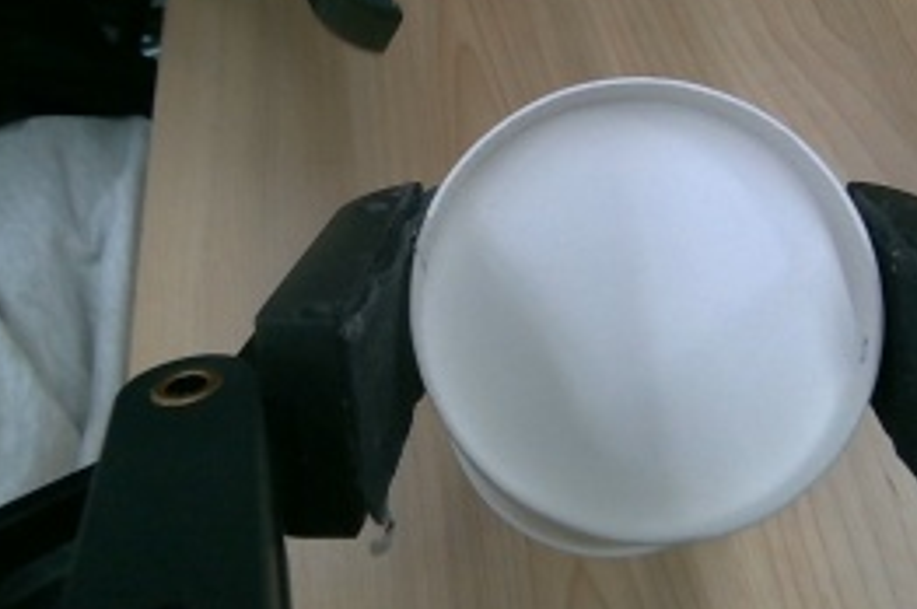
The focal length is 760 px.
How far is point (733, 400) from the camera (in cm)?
8.4
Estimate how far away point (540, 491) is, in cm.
8.1
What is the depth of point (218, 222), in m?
0.260
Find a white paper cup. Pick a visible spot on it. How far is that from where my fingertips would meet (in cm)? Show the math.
Where the fingertips would meet: pixel (631, 257), depth ≈ 11.2 cm
White paper cup: pixel (649, 302), depth ≈ 8.7 cm
Forward = object depth − fingertip depth = 8.7 − 11.2 = -2.5 cm
Right of the fingertips ≈ 0.0 cm
Down from the fingertips ≈ 0.3 cm
Total distance = √(forward² + right² + down²) = √((-2.5)² + 0.0² + 0.3²) = 2.5 cm
